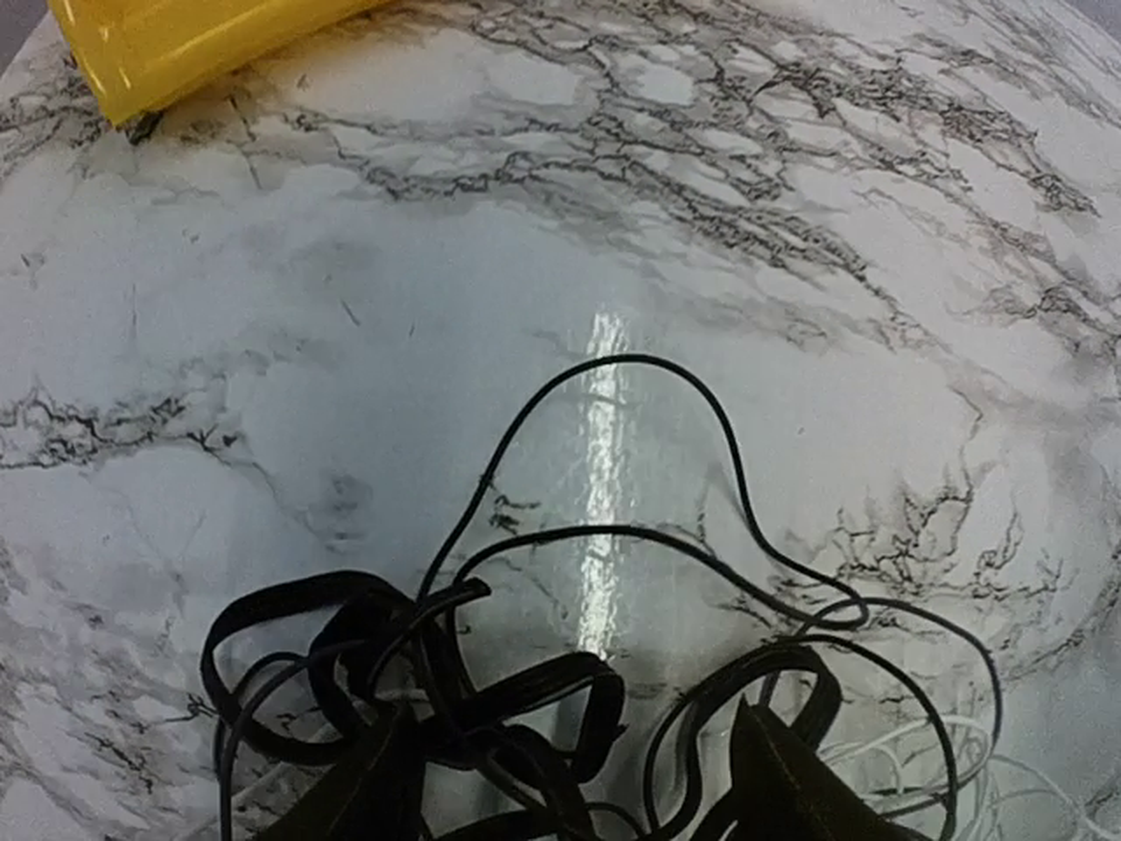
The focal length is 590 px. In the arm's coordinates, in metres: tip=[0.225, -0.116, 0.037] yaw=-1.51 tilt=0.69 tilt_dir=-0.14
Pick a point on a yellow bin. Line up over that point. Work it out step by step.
Yellow bin: at (146, 53)
Spot straight below the gripper: (554, 703)
Offset right in the image ≈ -0.118 m
Offset up in the image ≈ 0.159 m
Image right, in the arm's axes = (cos(yaw), sin(yaw)) = (cos(-1.51), sin(-1.51)) = (0.061, -0.998)
Image up, in the arm's axes = (-sin(yaw), cos(yaw)) = (0.998, 0.061)
Move = offset right × image right + offset up × image up = -0.118 × (0.061, -0.998) + 0.159 × (0.998, 0.061) = (0.151, 0.127) m
New position = tip + move = (0.225, -0.116) + (0.151, 0.127) = (0.376, 0.011) m
Length of the move = √(0.151² + 0.127²) = 0.197 m
Lined up already (within 0.02 m)? 0.197 ≥ 0.02, so no
